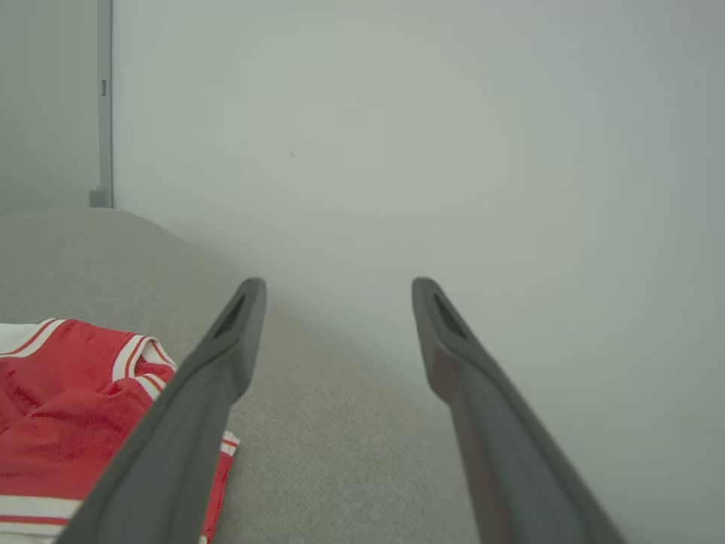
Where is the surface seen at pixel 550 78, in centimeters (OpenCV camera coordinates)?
(21.6, -22.4, 43.2)

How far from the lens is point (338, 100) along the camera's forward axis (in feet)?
1.864

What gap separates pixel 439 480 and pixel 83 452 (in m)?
0.278

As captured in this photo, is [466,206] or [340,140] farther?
[340,140]

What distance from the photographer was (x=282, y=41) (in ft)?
1.953

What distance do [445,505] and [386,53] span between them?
1.795ft

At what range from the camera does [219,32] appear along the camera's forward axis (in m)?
0.654

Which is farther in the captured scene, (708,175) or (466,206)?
(466,206)

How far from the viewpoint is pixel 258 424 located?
0.316m

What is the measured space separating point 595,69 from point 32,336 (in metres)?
0.631

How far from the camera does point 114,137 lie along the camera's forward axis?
2.977ft

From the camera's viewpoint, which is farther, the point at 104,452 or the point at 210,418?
the point at 104,452

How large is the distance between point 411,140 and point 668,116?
28.5cm

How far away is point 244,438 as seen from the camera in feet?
0.977

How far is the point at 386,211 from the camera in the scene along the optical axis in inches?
22.43

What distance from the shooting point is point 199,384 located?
7.2cm

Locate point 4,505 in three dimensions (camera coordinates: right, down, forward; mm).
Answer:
(-192, 126, 175)
